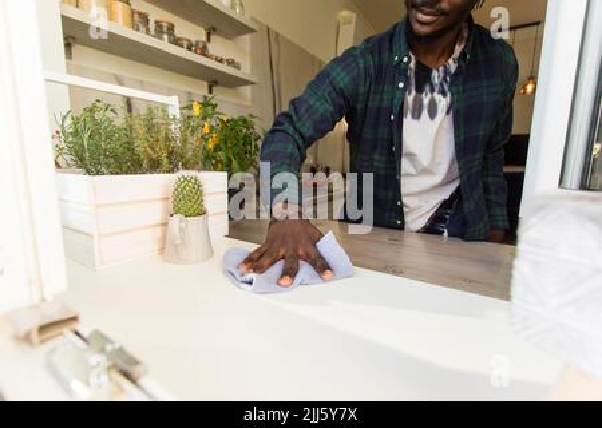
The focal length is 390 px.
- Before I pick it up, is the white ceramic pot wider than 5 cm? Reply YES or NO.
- YES
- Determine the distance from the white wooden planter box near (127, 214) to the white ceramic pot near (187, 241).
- around 12.9 cm
